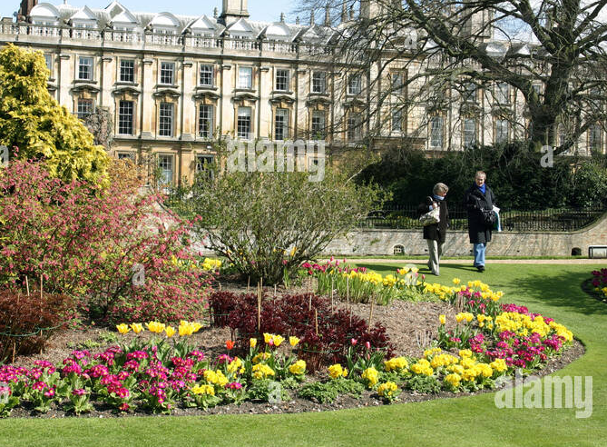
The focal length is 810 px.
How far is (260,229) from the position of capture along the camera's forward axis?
13664mm

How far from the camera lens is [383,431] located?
307 inches

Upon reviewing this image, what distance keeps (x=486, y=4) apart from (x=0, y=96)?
18.4 meters

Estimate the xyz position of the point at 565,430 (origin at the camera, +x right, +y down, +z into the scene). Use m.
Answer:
(2.52, 1.99, 7.95)

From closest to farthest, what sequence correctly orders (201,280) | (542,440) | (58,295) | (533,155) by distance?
(542,440) → (58,295) → (201,280) → (533,155)

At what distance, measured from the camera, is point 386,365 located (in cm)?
969

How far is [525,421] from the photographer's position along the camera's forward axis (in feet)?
27.2

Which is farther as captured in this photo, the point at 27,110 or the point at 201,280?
the point at 27,110

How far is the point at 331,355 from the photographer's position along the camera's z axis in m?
9.73

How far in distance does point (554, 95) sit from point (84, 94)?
131 ft

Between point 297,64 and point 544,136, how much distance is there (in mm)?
36865

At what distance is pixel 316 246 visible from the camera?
14456 mm

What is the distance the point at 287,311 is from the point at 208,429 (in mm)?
2914

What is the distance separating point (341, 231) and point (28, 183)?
18.5ft

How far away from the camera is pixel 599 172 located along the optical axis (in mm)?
28978

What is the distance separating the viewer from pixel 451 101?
2794 centimetres

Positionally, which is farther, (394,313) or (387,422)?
(394,313)

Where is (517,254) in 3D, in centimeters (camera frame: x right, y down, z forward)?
(639, 93, 2444)

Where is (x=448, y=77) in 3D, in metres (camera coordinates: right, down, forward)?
(4.91, -4.94, 27.44)

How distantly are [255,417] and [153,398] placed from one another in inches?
41.7

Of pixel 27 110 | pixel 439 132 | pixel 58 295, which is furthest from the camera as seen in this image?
pixel 439 132

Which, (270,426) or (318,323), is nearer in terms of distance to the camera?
(270,426)

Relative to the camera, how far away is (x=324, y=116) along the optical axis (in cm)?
6462
